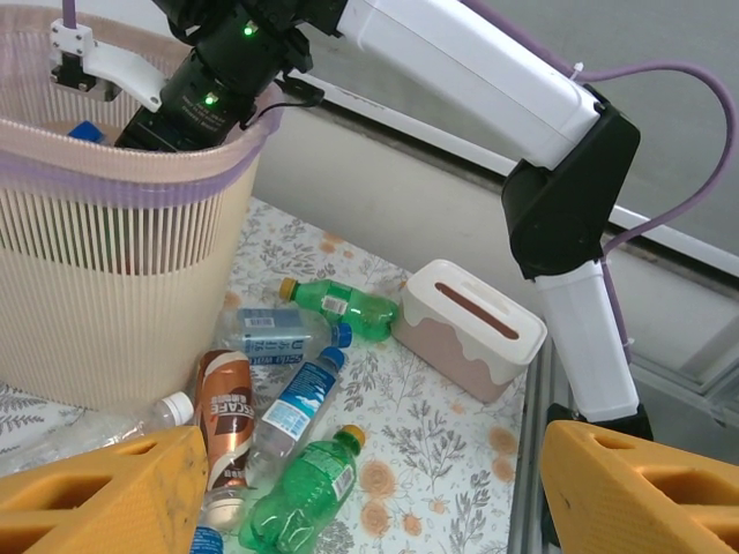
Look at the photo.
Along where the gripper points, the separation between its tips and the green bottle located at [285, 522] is 7 inches.
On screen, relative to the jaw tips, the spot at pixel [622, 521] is lower.
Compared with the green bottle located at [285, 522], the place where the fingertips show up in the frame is higher.
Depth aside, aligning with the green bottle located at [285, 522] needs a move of 3 inches to the left and 10 inches down.
